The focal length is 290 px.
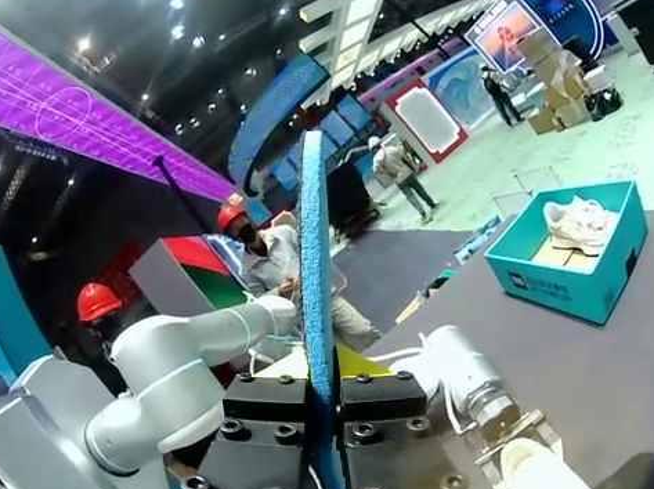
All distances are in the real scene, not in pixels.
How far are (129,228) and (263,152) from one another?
14.323ft

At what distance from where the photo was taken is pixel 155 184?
24.295 feet

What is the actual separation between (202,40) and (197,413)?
23.162 ft

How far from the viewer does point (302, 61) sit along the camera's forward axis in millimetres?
7120

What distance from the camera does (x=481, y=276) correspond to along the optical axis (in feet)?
2.918

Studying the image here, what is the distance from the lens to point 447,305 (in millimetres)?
910

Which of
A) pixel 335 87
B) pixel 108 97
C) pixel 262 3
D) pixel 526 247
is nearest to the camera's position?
pixel 526 247

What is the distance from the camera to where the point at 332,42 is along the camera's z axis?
23.133 feet

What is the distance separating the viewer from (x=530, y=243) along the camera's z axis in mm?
717

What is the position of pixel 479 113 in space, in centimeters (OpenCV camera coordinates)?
(435.3, -371.3, 696.1)

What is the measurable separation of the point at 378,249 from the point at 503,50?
6.350 meters

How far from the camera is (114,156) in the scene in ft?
18.956

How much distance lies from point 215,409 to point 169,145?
836.5 centimetres

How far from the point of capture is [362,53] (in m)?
7.507

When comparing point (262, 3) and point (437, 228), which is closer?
point (437, 228)

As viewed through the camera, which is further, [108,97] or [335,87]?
[335,87]

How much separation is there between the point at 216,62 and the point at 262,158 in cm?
315.4

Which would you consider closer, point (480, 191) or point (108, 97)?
point (480, 191)

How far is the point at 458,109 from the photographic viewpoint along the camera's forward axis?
7.120m

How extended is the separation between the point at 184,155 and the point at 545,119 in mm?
8761

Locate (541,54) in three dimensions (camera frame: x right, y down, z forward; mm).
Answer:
(2877, -2522, 2487)

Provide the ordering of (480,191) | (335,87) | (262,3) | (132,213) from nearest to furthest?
(480,191), (262,3), (132,213), (335,87)

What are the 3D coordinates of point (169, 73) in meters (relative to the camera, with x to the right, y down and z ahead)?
(-3.567, -3.862, 5.111)
